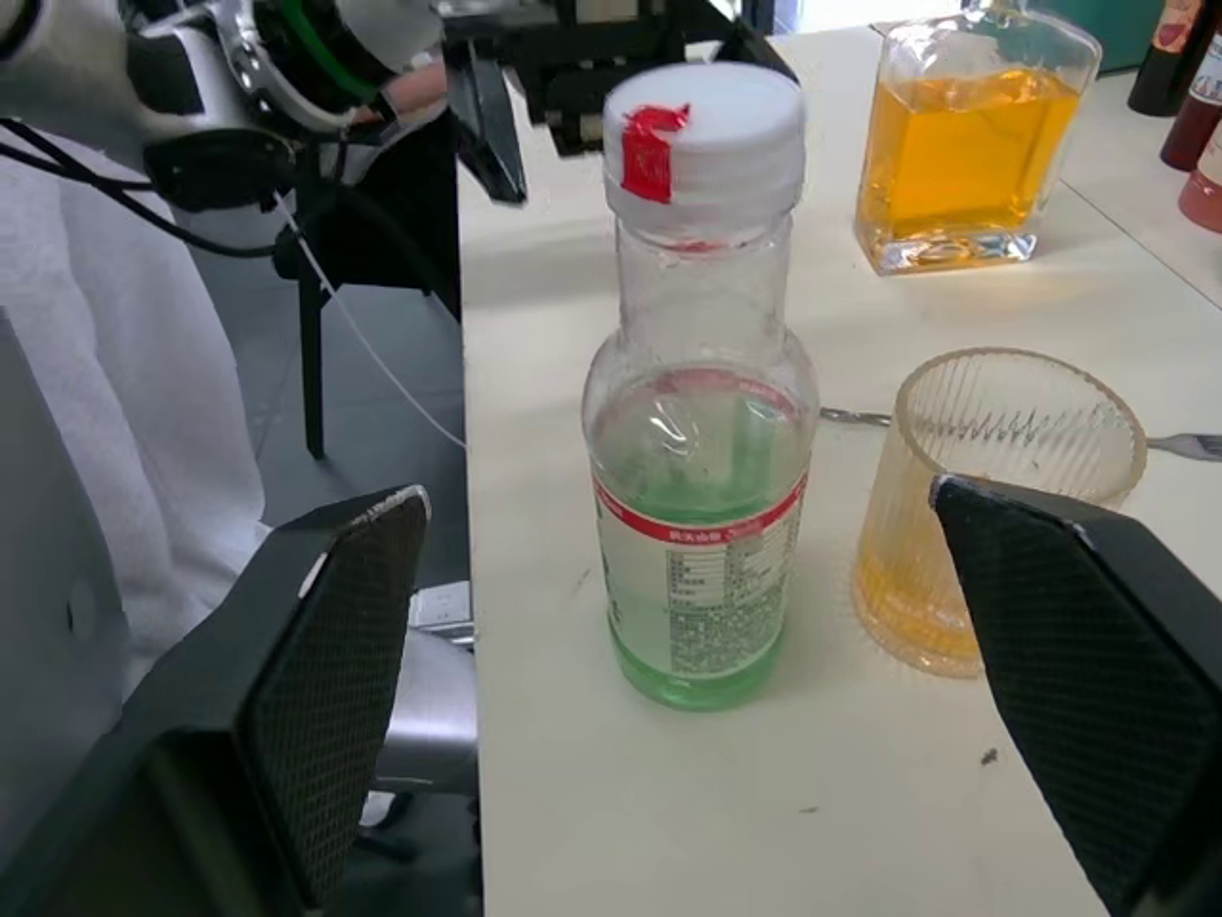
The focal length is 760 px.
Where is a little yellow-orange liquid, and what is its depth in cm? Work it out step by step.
Pixel: (961, 151)
Opposite edges: (961, 79), (974, 234)
Size in pixels = √((974 − 961)² + (234 − 79)²) = 156 px
Actual size ≈ 8.1 cm
Distance = focal length × actual size / size in pixels = 760 × 8.1 / 156 = 39.5 cm
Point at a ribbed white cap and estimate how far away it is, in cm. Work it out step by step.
Pixel: (728, 170)
Opposite edges: (604, 147), (802, 147)
Size in pixels = 802 − 604 = 198 px
Actual size ≈ 3.5 cm
Distance = focal length × actual size / size in pixels = 760 × 3.5 / 198 = 13.4 cm
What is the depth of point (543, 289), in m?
0.431
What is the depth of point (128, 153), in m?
0.323
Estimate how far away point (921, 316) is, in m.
0.397
